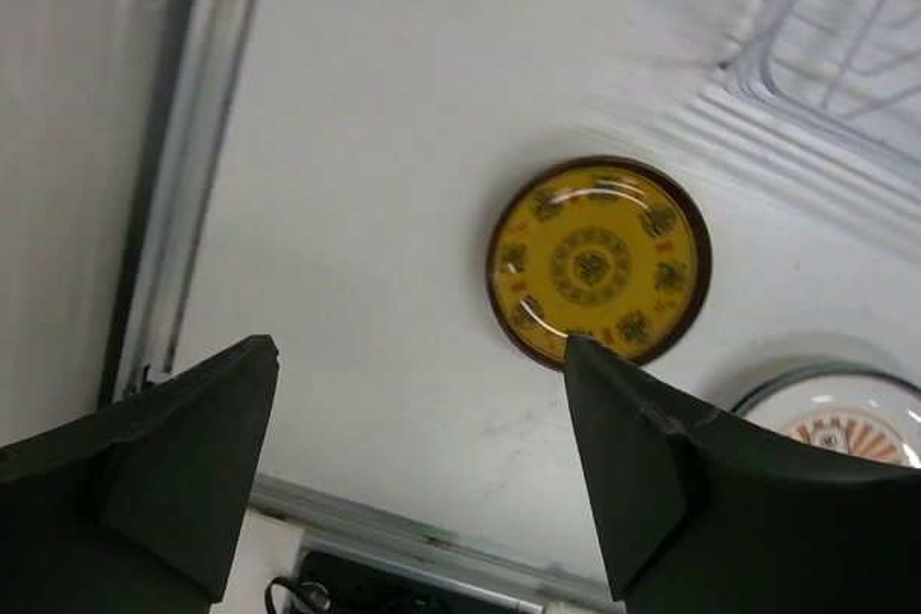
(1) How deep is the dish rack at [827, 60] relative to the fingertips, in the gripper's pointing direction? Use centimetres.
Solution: 28.3cm
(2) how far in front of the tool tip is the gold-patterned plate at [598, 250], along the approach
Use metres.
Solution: 0.193m
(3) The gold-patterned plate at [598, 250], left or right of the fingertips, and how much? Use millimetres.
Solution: 116mm right
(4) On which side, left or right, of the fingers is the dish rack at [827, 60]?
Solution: Right
